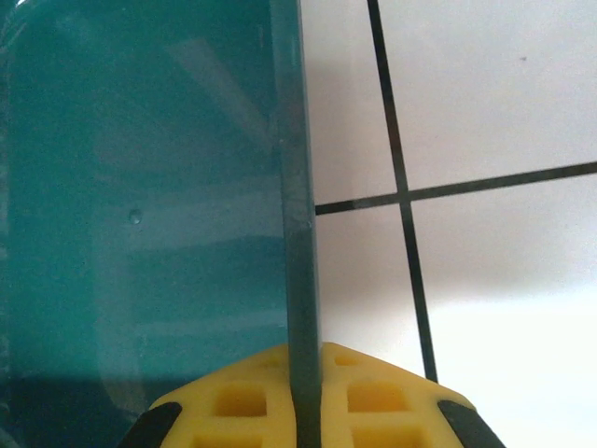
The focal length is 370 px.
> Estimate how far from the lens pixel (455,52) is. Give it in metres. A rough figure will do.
In this image, the depth of pixel (455,52) is roughly 0.13 metres.
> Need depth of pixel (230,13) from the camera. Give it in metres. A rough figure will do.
The distance between the lens and pixel (230,13) is 0.14 metres.
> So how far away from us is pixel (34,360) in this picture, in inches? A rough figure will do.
The distance between the lens and pixel (34,360) is 6 inches.
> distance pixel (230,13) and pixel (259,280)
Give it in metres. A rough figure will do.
Measured in 3D, the distance from pixel (230,13) to pixel (259,280) is 0.10 metres.
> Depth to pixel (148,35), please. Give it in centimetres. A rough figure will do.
Pixel (148,35) appears at a camera distance of 15 centimetres.
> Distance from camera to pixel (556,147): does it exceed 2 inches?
Yes
